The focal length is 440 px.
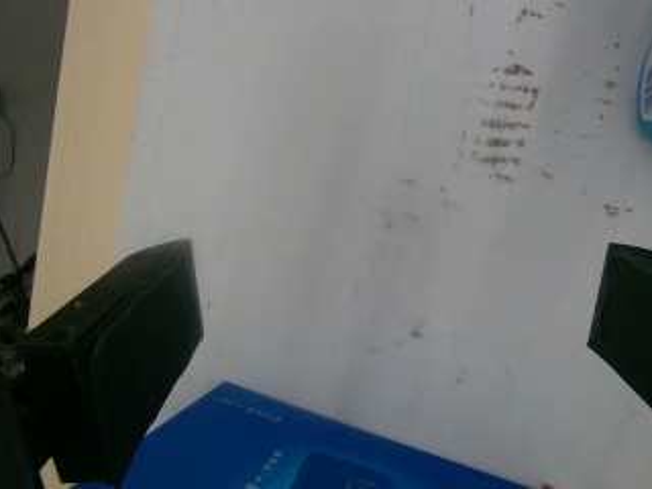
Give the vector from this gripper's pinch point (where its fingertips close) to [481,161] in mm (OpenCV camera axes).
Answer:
(84, -60, 165)

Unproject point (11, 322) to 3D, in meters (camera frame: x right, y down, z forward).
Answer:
(-0.880, 0.220, 1.283)

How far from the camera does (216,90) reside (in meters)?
0.324

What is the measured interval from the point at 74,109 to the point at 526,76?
0.355 metres

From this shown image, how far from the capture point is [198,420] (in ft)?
0.937

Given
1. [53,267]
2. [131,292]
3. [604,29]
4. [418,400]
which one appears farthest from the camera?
[53,267]

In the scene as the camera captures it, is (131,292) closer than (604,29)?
Yes

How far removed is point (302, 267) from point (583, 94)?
0.695 feet

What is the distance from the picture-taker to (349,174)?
0.302 meters

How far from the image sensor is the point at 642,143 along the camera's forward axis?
25.1 centimetres

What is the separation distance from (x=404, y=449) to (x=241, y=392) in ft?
0.408

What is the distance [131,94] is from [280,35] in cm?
13.4

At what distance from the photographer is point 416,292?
297 mm

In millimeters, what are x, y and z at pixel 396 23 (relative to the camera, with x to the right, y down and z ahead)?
(46, -144, 284)

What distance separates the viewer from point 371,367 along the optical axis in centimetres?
31.0

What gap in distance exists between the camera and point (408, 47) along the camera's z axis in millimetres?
284

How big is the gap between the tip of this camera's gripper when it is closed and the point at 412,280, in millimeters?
189

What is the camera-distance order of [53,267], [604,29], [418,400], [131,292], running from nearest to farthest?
[131,292] → [604,29] → [418,400] → [53,267]

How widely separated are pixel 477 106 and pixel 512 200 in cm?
6.3

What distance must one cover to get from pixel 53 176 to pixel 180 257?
14.70 inches

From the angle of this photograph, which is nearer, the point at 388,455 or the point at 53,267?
the point at 388,455

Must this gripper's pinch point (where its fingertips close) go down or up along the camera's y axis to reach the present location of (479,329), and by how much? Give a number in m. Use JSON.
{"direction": "down", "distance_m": 0.048}

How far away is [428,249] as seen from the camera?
292 mm

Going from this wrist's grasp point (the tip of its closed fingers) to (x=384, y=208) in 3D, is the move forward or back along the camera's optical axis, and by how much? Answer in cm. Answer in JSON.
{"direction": "forward", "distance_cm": 18.5}

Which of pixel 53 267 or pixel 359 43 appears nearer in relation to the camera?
pixel 359 43

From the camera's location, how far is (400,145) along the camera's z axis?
0.291 meters

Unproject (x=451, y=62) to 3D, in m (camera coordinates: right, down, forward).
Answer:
(0.080, -0.116, 0.277)
